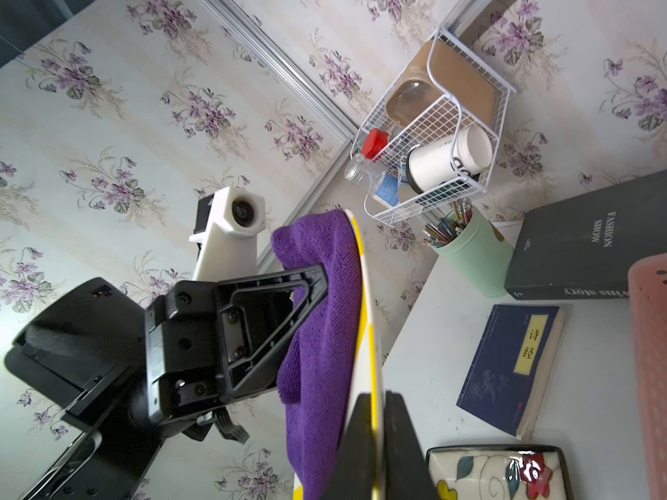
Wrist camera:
Q: How far into the scene is the blue book at pixel 500,396, counting from the camera? Tell me briefly.
A: The depth is 42.5 centimetres.
Q: The dark book at pixel 584,236 is how far from the camera? Tell me briefly.
A: Close to 43.6 centimetres.
Q: How wide does the blue book at pixel 500,396 measure? Tell me briefly.
A: My estimate is 12.3 centimetres.
Q: distance from camera to the cloth? Tell me briefly.
A: Maybe 13.4 centimetres.
